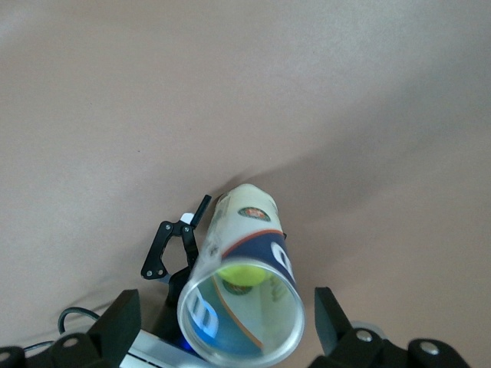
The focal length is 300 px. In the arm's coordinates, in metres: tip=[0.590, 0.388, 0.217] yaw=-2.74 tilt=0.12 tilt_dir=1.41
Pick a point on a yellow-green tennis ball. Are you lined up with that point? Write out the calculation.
Yellow-green tennis ball: at (244, 275)
Spot straight below the gripper: (232, 272)
Gap right in the image ≈ 0.005 m
Gap up in the image ≈ -0.026 m
Image right, in the arm's axes = (cos(yaw), sin(yaw)) = (cos(-2.74), sin(-2.74)) = (-0.920, -0.391)
Image up, in the arm's axes = (-sin(yaw), cos(yaw)) = (0.391, -0.920)
Move = gap right × image right + gap up × image up = 0.005 × (-0.920, -0.391) + (-0.026) × (0.391, -0.920) = (-0.015, 0.022) m
Target = tip + move = (0.590, 0.388) + (-0.015, 0.022) = (0.575, 0.410) m
Distance to move = √((-0.015)² + 0.022²) = 0.027 m
Lined up (within 0.02 m)? 0.027 ≥ 0.02, so no
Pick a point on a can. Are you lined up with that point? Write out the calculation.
Can: at (241, 313)
Spot straight below the gripper: (232, 272)
Gap right in the image ≈ 0.003 m
Gap up in the image ≈ -0.047 m
Image right, in the arm's axes = (cos(yaw), sin(yaw)) = (cos(-2.74), sin(-2.74)) = (-0.920, -0.391)
Image up, in the arm's axes = (-sin(yaw), cos(yaw)) = (0.391, -0.920)
Move = gap right × image right + gap up × image up = 0.003 × (-0.920, -0.391) + (-0.047) × (0.391, -0.920) = (-0.021, 0.042) m
Target = tip + move = (0.590, 0.388) + (-0.021, 0.042) = (0.569, 0.430) m
Distance to move = √((-0.021)² + 0.042²) = 0.047 m
Lined up (within 0.02 m)? 0.047 ≥ 0.02, so no
